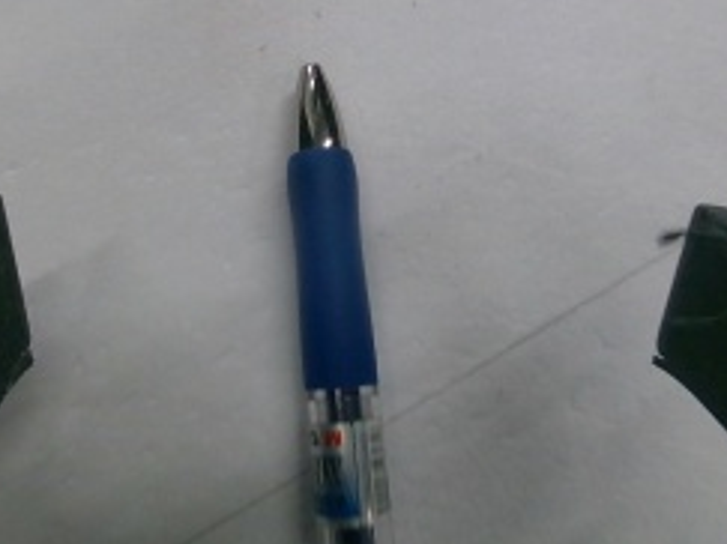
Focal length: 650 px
The distance from the camera to the blue pen at x=333, y=315 is 0.10 m.
From the lens, the surface at x=225, y=291 is about 0.11 m away.
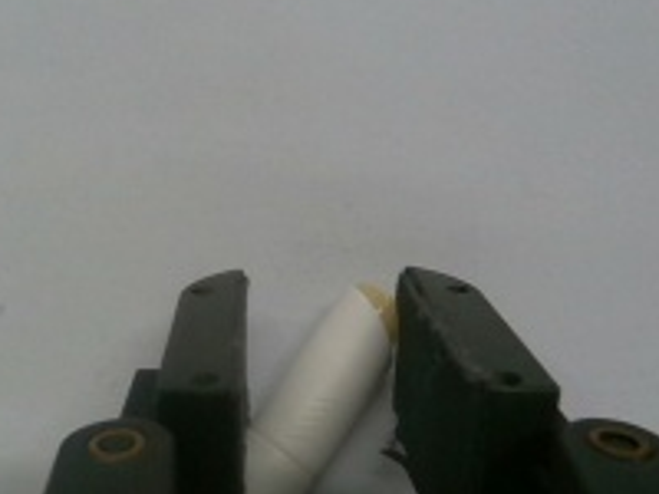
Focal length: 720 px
The distance from the camera to the white stick at x=321, y=390 is 0.11 m.
From the lens, the surface at x=390, y=439 is about 0.12 m away.
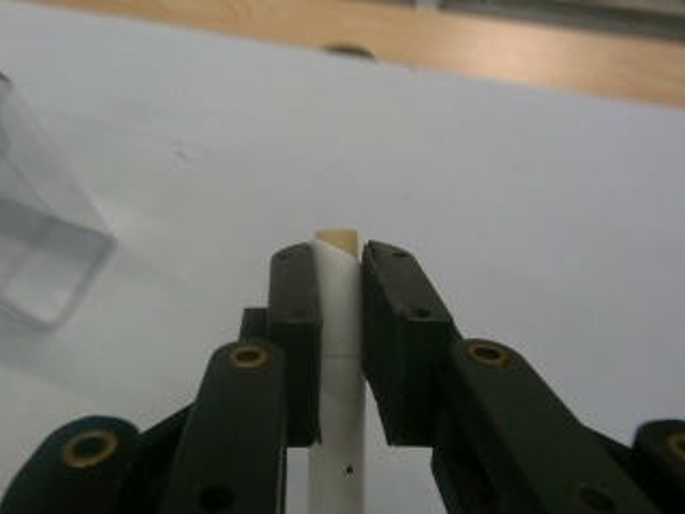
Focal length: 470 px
The distance from the camera to the white pencil at x=337, y=311 is 0.10 m.
From the lens, the surface at x=251, y=46 is about 0.32 m away.
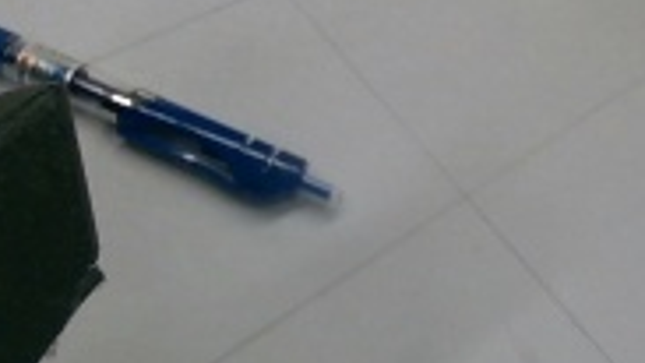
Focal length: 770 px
The distance from the camera to the pen at x=86, y=86 is 0.21 m.
From the lens, the surface at x=329, y=329 is about 0.19 m away.
